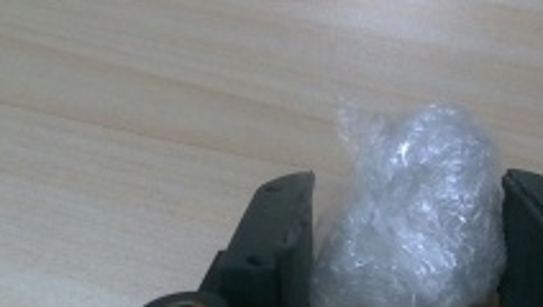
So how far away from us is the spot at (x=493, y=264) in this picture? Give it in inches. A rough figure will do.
In camera coordinates, the spot at (x=493, y=264) has a depth of 3 in.

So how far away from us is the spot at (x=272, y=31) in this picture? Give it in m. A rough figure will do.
Relative to the camera, the spot at (x=272, y=31) sits at a depth of 0.15 m.

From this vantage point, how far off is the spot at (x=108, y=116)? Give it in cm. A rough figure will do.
The spot at (x=108, y=116) sits 14 cm from the camera.

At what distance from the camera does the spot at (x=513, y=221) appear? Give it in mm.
The z-distance from the camera to the spot at (x=513, y=221) is 85 mm.

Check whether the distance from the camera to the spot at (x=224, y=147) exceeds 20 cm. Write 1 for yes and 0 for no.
0

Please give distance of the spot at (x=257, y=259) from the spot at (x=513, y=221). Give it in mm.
In the real scene, the spot at (x=257, y=259) and the spot at (x=513, y=221) are separated by 42 mm, point to point.

